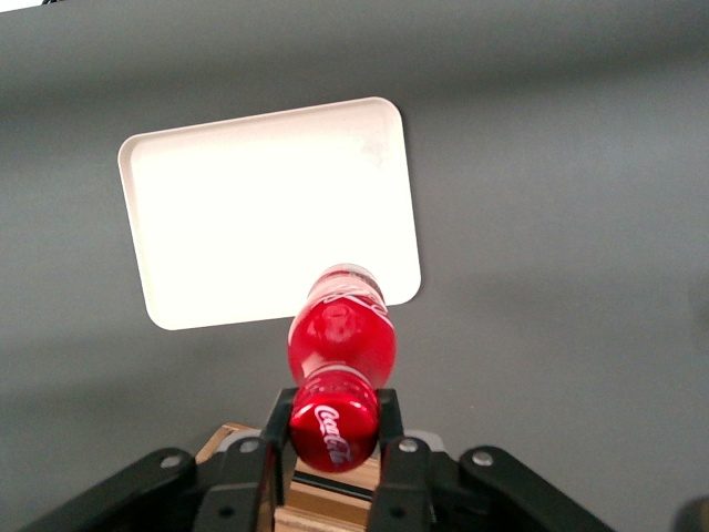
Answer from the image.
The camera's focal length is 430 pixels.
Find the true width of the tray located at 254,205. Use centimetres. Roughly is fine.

27

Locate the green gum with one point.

green gum not found

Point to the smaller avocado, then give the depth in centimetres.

not found

